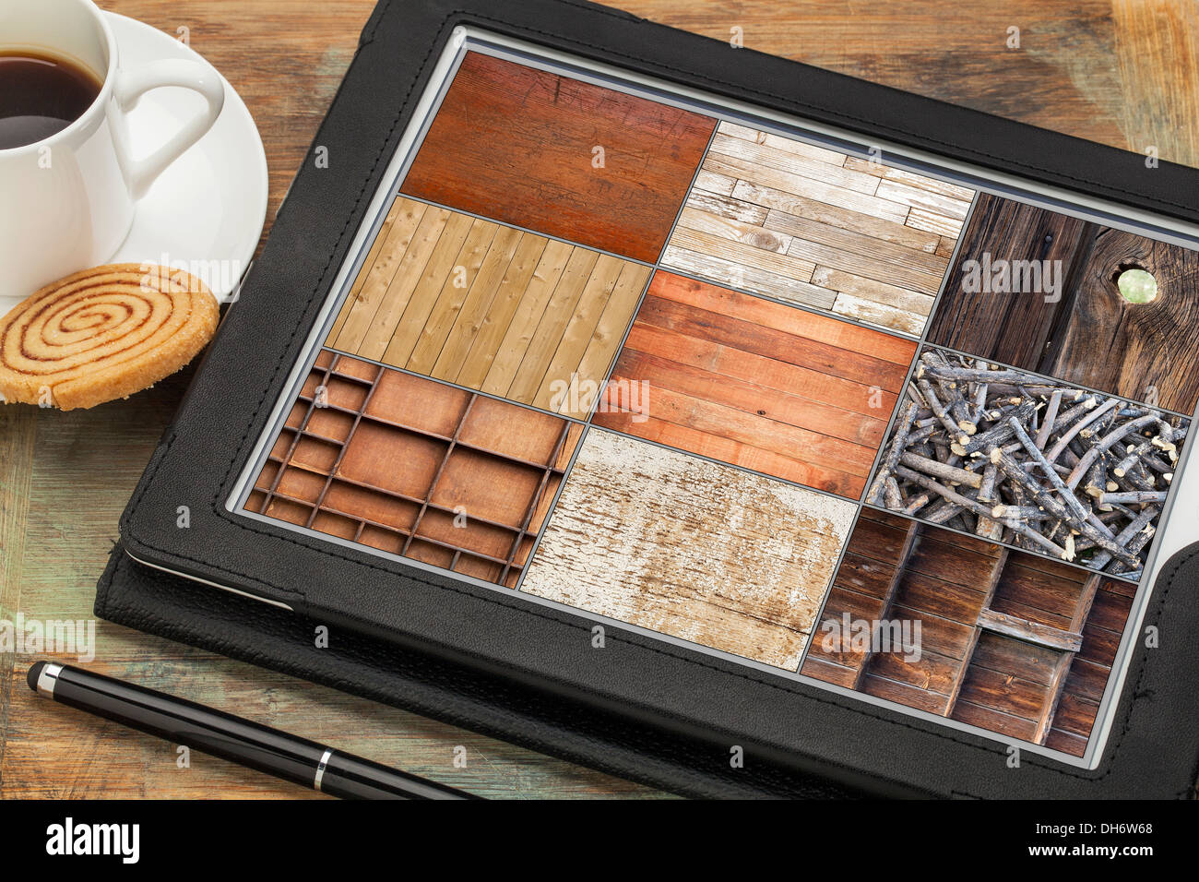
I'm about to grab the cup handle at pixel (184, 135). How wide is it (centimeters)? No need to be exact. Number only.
2

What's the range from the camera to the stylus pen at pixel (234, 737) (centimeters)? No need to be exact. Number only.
35

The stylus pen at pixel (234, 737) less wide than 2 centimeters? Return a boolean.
true

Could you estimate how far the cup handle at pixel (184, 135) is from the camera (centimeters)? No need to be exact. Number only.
37

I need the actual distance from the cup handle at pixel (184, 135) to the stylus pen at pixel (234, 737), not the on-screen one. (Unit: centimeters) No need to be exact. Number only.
13

